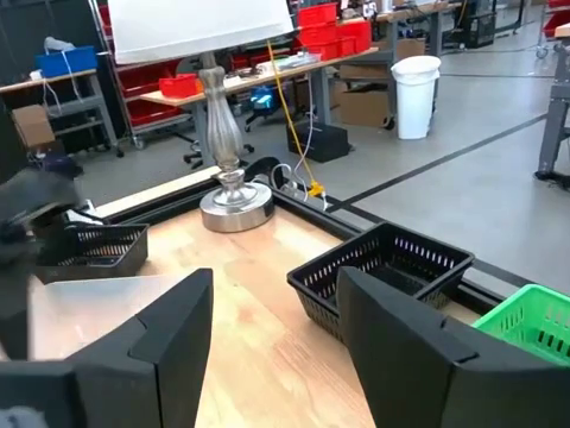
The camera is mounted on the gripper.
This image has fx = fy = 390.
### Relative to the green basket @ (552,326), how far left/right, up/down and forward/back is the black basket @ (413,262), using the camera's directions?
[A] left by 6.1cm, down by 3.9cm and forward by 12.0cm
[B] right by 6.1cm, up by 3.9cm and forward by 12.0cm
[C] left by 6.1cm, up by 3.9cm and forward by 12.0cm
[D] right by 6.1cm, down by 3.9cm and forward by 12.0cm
C

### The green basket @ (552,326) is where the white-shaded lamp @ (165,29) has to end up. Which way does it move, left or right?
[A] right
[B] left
A

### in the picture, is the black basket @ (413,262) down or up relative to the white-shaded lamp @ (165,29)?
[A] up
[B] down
B

